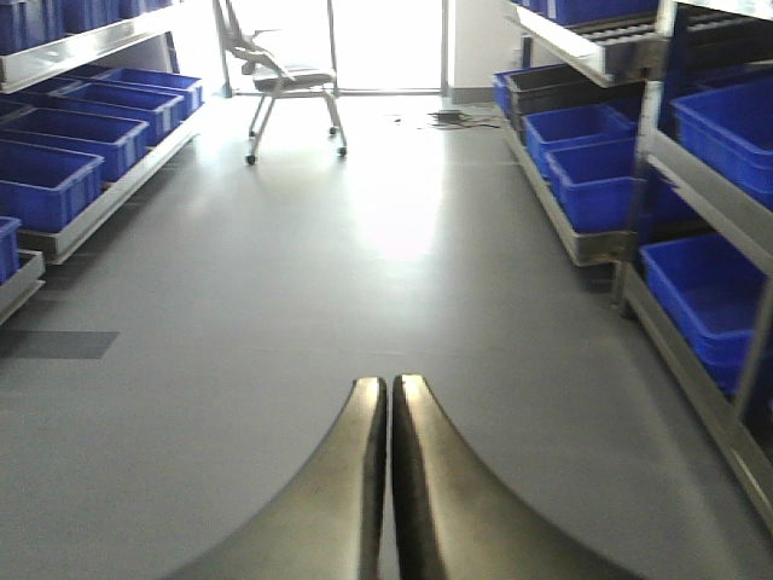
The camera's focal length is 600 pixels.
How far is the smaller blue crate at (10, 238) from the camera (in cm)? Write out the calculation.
True size ≈ 17.0 cm
Edge pixels: (10, 218), (10, 277)
Apparent size = 277 - 218 = 59 px
Distance = focal length · true size / apparent size = 600 · 17.0 / 59 = 172.9 cm
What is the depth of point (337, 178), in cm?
303.4
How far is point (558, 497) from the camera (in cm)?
125.1
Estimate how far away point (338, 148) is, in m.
3.42
